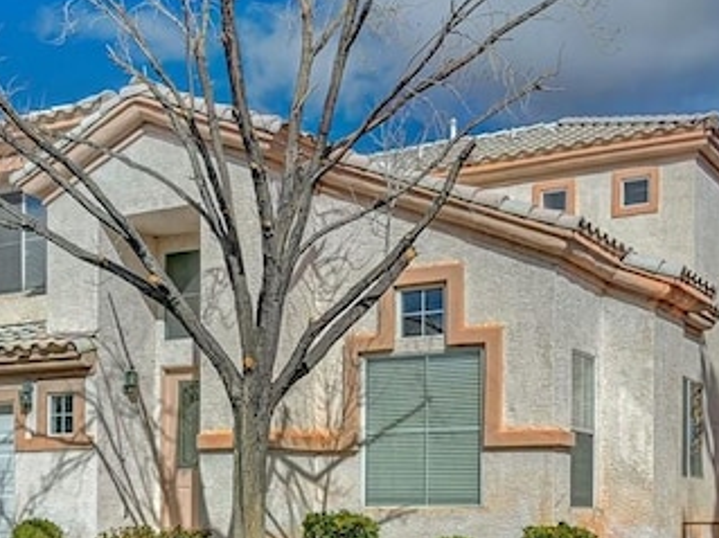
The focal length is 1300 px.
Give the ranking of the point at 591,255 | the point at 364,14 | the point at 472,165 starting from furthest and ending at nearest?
the point at 472,165, the point at 591,255, the point at 364,14

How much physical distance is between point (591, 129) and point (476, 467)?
29.3 feet

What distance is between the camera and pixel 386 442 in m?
17.1

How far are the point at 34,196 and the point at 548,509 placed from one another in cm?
983

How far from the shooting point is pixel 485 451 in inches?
645

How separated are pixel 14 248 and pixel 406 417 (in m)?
8.41

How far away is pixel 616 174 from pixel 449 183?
29.0ft

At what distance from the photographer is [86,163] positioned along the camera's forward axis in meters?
19.5

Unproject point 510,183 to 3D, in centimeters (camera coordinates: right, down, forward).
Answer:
(267, -152, 2357)

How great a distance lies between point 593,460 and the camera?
17.4 m

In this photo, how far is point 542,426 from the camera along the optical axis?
52.8 ft

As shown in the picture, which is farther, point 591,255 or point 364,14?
point 591,255

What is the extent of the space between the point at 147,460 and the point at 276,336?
5.80m

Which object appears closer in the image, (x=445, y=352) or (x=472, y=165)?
(x=445, y=352)

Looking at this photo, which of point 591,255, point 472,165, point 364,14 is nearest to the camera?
point 364,14

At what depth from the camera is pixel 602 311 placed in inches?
701

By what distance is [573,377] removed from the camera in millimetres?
16909

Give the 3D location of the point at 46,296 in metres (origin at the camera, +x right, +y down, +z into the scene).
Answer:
(-5.13, 0.44, 20.95)

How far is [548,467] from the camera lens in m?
16.0

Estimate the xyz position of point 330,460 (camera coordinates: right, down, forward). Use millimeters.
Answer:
(-389, 2554, 17270)

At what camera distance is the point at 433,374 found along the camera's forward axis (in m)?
17.0

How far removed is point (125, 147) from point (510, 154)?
752 cm

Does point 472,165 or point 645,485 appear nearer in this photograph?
point 645,485
